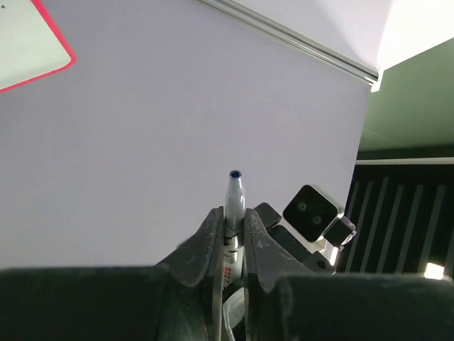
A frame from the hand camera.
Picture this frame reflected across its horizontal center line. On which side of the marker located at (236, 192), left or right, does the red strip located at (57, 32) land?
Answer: Left.
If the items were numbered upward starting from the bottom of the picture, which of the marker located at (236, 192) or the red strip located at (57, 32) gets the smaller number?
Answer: The marker.
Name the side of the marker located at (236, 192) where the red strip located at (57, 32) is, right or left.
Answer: Left.
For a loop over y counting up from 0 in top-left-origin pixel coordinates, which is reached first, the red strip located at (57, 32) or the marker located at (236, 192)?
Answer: The red strip.
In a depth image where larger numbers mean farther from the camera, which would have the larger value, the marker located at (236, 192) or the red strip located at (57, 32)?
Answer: The red strip.
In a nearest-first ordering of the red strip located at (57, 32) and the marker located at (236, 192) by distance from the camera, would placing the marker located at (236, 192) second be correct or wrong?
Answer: Wrong.
